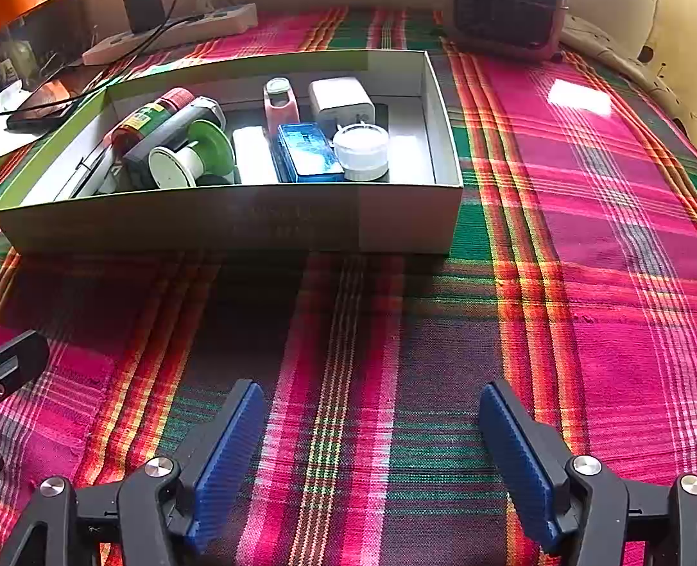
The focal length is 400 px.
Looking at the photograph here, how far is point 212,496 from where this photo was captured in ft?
0.235

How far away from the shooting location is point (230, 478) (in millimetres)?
83

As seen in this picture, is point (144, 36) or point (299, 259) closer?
point (299, 259)

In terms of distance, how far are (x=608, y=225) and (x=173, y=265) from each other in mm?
210

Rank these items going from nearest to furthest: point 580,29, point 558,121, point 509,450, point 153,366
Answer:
point 509,450
point 153,366
point 558,121
point 580,29

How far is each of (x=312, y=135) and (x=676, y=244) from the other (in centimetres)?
20.5

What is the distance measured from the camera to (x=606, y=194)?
18.3 centimetres

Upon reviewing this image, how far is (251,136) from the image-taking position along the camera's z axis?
0.201 meters

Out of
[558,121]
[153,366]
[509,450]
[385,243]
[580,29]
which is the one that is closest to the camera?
[509,450]

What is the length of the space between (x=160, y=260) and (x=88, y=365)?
5.8cm

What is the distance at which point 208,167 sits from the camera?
185 millimetres

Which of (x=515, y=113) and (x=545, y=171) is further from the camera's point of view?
(x=515, y=113)

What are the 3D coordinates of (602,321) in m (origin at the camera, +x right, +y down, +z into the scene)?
(0.102, 0.015, 0.134)

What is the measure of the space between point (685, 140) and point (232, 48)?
1.497 ft

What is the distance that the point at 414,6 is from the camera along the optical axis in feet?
1.468

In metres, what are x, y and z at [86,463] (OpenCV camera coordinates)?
(-0.095, 0.064, 0.109)

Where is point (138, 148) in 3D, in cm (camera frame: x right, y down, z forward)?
(-11.0, -7.0, 17.7)

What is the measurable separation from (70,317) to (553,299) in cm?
21.1

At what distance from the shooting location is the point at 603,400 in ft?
0.376

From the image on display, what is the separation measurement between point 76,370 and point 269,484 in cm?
9.6

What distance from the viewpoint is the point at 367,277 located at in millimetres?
154

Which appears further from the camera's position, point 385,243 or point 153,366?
point 385,243

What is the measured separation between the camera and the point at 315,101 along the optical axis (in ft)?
0.679
